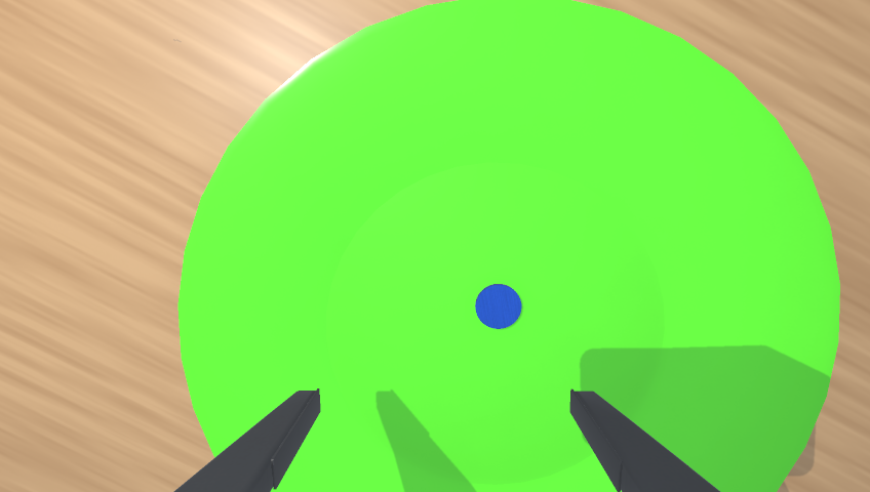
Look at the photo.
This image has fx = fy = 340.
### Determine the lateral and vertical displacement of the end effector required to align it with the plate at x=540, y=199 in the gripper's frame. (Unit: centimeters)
right: 4cm, up: 6cm

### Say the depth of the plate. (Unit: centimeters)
14cm

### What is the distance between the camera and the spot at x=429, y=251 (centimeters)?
14cm

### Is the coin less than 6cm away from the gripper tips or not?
yes

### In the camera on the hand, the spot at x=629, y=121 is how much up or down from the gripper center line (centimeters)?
up: 9cm

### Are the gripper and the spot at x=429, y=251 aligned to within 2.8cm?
no

